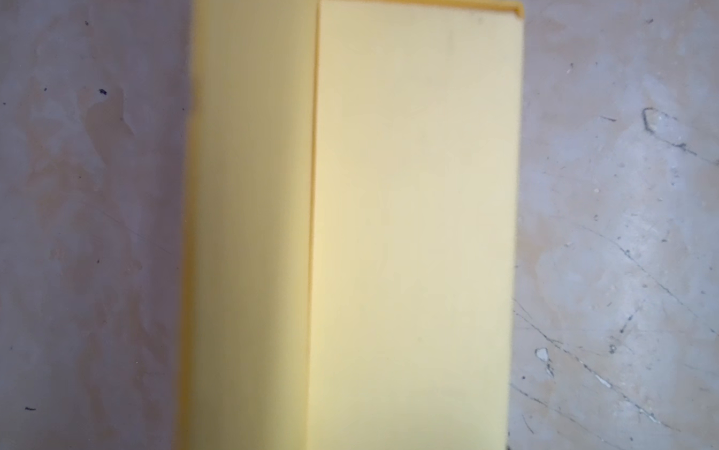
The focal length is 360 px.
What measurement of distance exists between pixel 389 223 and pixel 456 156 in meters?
0.02

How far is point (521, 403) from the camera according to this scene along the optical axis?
0.18 meters

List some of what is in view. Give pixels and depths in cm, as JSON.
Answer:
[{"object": "box", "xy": [408, 268], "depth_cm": 6.6}]

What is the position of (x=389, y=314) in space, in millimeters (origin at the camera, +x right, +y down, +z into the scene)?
(6, 16, 65)

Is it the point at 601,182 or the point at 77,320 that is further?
the point at 77,320

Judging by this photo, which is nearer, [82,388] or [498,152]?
[498,152]

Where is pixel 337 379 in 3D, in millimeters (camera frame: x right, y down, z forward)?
(-4, 26, 65)

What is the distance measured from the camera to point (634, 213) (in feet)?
0.57

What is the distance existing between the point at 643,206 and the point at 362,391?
186 millimetres

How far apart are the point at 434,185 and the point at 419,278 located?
16 mm

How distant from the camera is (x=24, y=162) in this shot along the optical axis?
24.7 centimetres

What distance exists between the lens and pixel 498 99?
2.65 inches

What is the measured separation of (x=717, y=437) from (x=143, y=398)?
31.1 cm

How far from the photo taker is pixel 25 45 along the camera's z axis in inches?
9.95

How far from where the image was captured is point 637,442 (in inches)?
6.42

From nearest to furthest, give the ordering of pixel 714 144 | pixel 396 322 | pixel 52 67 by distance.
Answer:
1. pixel 396 322
2. pixel 714 144
3. pixel 52 67

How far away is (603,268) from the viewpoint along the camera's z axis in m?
0.17

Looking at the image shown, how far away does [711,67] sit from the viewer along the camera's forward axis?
172 mm
